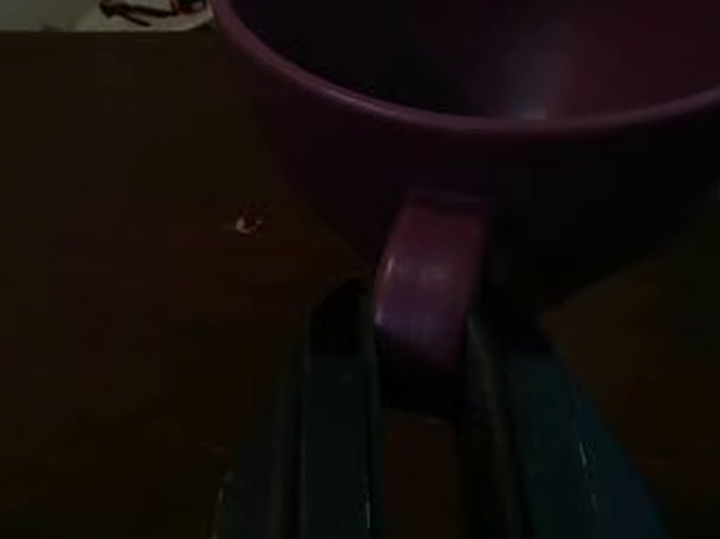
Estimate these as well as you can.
Q1. Tell me which is wider in reality: the purple cup or the handle.
A1. the purple cup

Q2. In the picture, does the path from the handle to the purple cup go down or up?
A2. up

Q3. In comparison to the purple cup, how is the handle placed relative to the camera: closer or farther?
A3. closer

Q4. The camera is staying still. Which way should the purple cup move so it's centred from side to side in the photo?
A4. left

